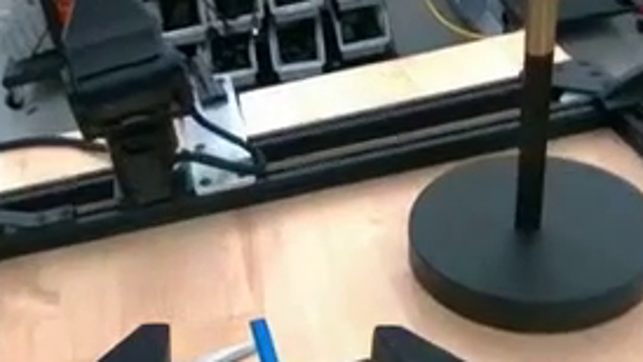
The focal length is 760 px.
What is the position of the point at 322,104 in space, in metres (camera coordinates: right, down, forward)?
(-0.002, -0.071, 0.724)

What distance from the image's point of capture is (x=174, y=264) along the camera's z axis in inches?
21.97

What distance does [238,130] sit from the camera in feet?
2.150

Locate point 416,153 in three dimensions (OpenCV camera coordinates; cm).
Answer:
(7.1, -2.0, 61.8)

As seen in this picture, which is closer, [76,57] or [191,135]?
[76,57]

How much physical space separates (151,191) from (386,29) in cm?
177.7

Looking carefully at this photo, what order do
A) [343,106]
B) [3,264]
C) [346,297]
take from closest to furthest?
1. [346,297]
2. [3,264]
3. [343,106]

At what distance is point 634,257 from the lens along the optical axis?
48.1 cm

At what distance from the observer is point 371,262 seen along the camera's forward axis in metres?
0.540

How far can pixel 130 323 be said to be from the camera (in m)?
0.511

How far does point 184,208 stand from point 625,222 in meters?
0.309

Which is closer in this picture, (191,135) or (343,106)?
(191,135)

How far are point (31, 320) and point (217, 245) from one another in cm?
14.9

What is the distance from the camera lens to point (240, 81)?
222.7 centimetres

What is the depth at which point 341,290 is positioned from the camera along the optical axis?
519 mm

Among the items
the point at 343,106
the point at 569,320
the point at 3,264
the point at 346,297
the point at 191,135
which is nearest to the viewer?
the point at 569,320

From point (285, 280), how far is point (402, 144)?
0.160 meters

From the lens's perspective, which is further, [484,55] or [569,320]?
[484,55]

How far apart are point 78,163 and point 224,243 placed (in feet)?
0.651

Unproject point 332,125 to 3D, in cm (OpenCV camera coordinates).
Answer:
(0.6, -4.6, 65.4)

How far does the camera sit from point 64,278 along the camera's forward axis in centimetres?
55.7

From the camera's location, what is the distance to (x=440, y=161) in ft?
2.047

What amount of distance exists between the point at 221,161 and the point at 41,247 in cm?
16.3
